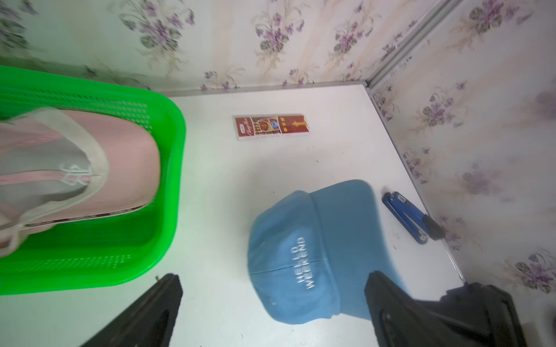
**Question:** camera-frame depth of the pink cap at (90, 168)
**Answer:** Somewhere near 12.8 inches.

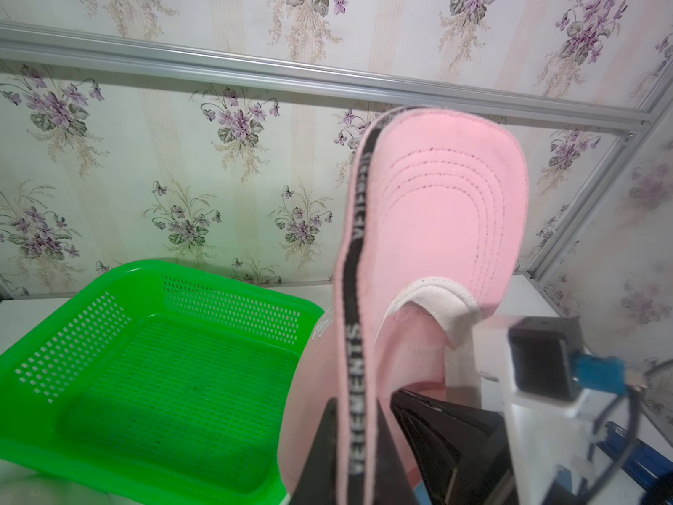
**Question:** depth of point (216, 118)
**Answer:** Somewhere near 17.7 inches.

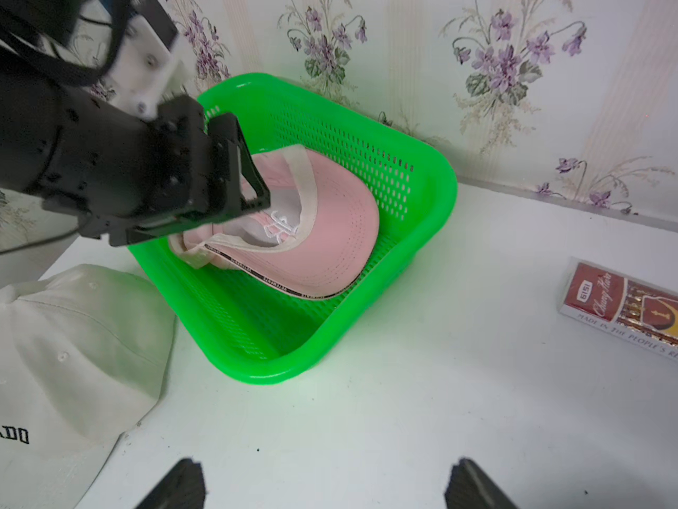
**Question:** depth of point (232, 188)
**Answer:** Somewhere near 8.5 inches.

